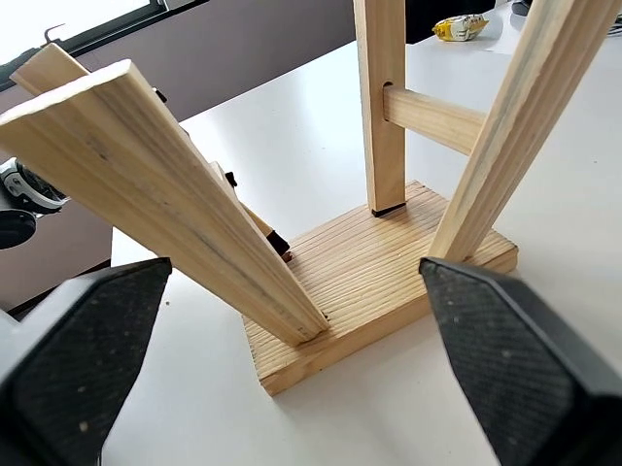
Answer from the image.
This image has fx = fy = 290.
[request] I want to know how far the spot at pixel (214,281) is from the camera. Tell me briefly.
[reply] Depth: 15.1 centimetres.
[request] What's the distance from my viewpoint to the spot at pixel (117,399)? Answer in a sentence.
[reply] I'd say 6.9 centimetres.
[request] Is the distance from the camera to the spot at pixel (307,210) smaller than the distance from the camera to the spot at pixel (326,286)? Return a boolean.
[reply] false
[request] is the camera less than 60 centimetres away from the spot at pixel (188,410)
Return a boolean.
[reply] true
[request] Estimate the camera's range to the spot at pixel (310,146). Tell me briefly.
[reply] Around 50.1 centimetres.
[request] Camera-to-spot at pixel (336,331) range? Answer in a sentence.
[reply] The camera is 23.1 centimetres from the spot at pixel (336,331).
